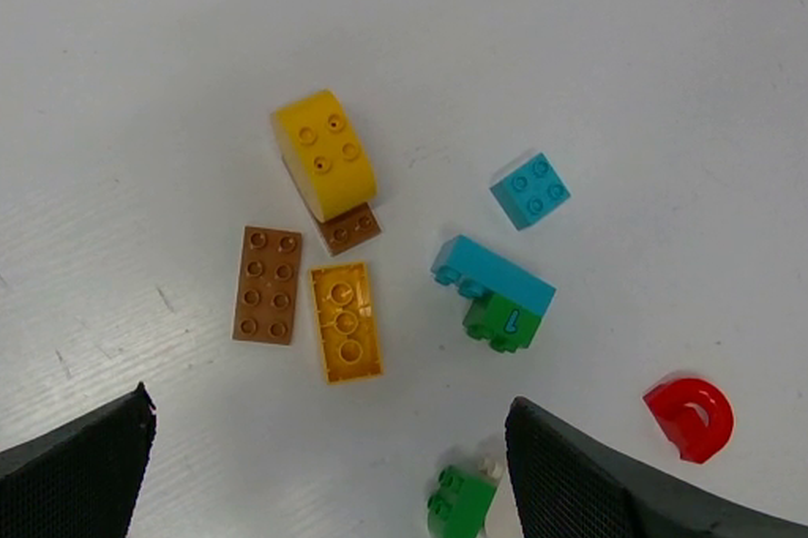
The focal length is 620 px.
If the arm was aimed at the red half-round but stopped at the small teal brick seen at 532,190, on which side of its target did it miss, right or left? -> Left.
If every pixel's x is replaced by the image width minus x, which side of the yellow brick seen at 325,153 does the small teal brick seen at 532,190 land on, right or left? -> Left.
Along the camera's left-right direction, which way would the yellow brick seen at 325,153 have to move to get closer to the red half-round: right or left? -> Right.
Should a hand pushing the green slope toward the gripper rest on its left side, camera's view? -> No.
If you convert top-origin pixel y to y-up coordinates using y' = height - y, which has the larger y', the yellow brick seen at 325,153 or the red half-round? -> The yellow brick.
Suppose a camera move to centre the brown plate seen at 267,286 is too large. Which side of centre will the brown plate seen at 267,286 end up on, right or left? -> Right.
